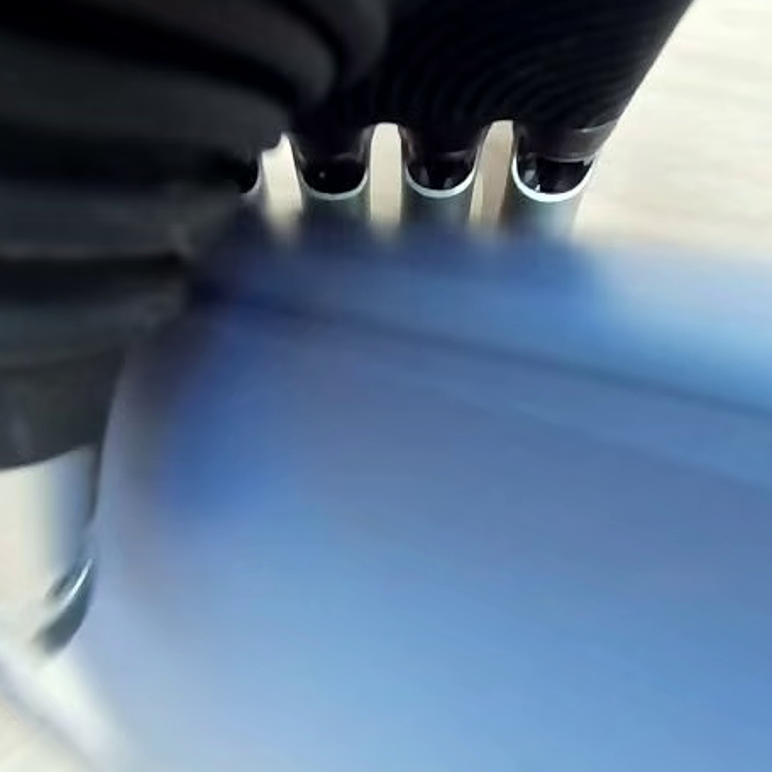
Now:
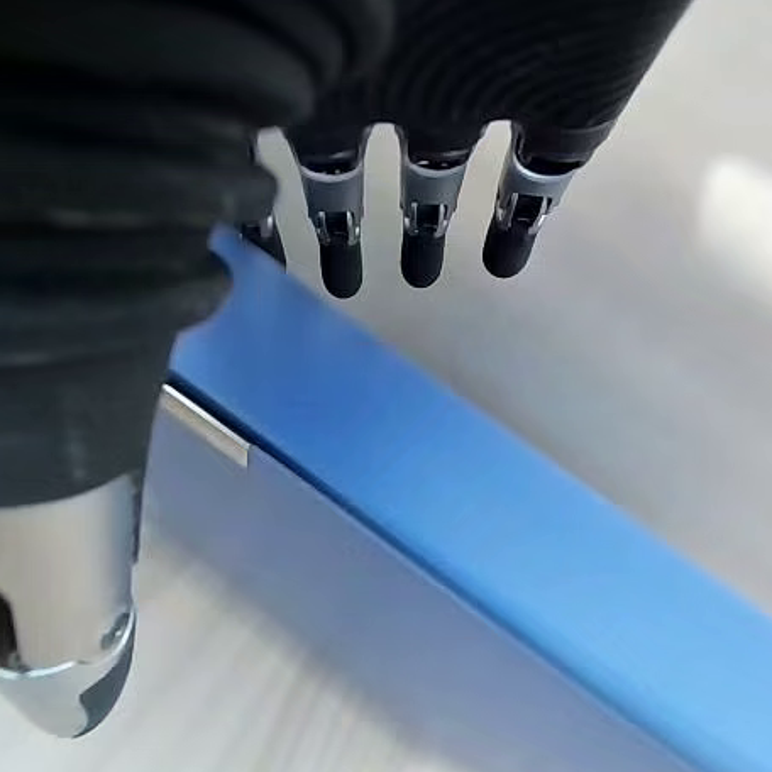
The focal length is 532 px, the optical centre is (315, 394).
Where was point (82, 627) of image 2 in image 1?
on the gripper
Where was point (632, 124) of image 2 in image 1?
[642, 253]
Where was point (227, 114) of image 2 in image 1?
on the gripper
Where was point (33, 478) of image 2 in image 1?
on the gripper
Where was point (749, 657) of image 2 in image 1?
out of view
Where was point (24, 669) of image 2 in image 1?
on the gripper
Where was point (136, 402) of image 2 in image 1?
on the gripper
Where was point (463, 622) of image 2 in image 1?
out of view
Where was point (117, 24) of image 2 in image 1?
on the gripper
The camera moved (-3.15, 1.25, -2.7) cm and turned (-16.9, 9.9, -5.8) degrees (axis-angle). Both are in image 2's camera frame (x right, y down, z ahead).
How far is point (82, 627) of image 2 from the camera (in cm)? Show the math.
Match in image 1: it moves with the camera, so can't triangulate
Depth ≈ 7.2 cm
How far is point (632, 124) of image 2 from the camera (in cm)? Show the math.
Match in image 1: (642, 253)
Lens distortion: small
Without the rotation = (642, 253) rotated by (16.9, -9.9, 5.8) degrees = (576, 121)
Shift in x = 576 - 632 = -56 px
Pixels from centre = 576 - 315 = 261 px
Depth = (focal length * move right - pixels from centre * move ahead) / shift = (532 * (-3.15) - 261 * (-2.7)) / (-56) = (-1675.8 - (-704.7)) / (-56) = -971.1 / (-56) = 17.3 cm
